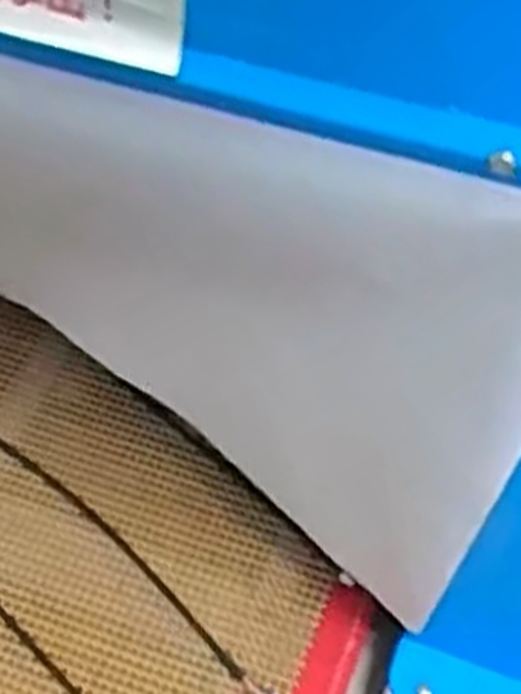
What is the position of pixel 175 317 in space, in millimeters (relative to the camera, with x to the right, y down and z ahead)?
(-39, -13, 543)

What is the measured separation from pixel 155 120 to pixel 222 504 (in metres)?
0.257

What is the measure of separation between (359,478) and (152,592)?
0.130 meters

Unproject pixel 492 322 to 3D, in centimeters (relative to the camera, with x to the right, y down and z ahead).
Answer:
(7.3, -0.7, 38.9)

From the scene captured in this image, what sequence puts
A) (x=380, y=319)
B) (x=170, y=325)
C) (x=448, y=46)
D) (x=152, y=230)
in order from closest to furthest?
(x=448, y=46) < (x=380, y=319) < (x=152, y=230) < (x=170, y=325)

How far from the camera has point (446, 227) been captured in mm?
371

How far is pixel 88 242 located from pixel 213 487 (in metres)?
0.146

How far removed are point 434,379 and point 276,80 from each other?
0.423 feet

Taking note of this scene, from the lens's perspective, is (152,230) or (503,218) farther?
(152,230)

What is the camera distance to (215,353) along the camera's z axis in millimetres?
540

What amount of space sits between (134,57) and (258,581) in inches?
11.32

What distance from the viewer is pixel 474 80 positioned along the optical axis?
33.1cm

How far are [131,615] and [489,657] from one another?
0.168 meters

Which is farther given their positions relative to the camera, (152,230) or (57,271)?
(57,271)

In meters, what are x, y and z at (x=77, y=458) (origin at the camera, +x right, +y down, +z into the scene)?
(-0.099, 0.061, 0.641)

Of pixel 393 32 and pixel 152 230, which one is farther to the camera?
pixel 152 230

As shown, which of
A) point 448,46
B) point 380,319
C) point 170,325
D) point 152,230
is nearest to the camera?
point 448,46

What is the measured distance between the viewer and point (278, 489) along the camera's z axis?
573 millimetres

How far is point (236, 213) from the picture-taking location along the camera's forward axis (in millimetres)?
431

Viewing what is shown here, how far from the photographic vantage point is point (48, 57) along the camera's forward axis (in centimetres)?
39.3

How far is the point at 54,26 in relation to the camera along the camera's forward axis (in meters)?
0.386

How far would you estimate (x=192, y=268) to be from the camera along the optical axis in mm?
490

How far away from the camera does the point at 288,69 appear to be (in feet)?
1.162
